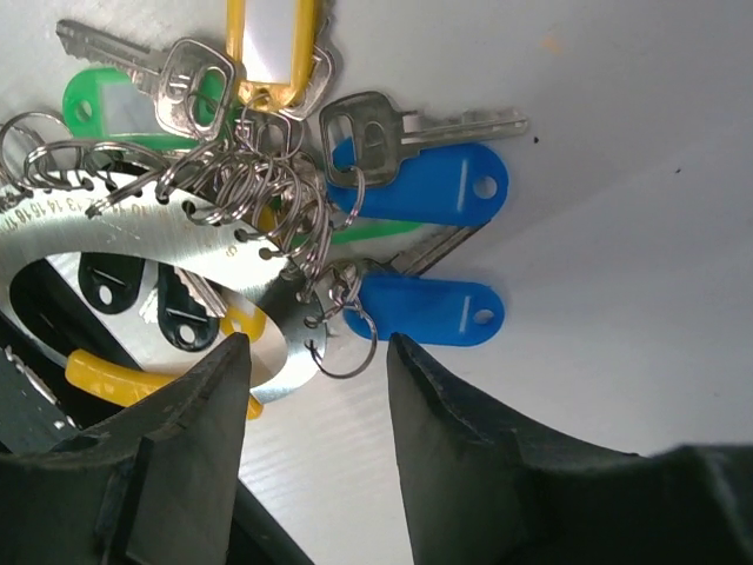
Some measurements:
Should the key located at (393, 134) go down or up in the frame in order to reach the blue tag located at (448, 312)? Down
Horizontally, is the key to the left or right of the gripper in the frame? Right
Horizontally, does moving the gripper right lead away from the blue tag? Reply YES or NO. NO
